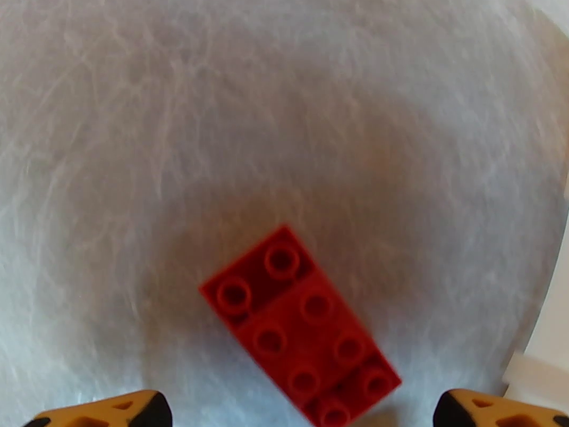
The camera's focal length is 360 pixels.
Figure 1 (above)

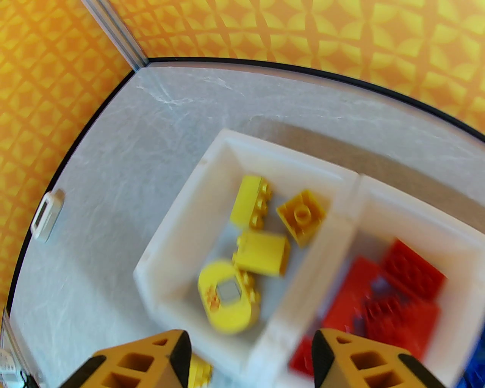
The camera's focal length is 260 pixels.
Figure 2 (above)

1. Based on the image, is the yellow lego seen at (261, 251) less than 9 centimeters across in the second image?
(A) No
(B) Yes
(B)
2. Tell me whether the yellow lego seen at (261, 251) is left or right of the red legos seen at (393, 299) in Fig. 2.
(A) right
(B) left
(B)
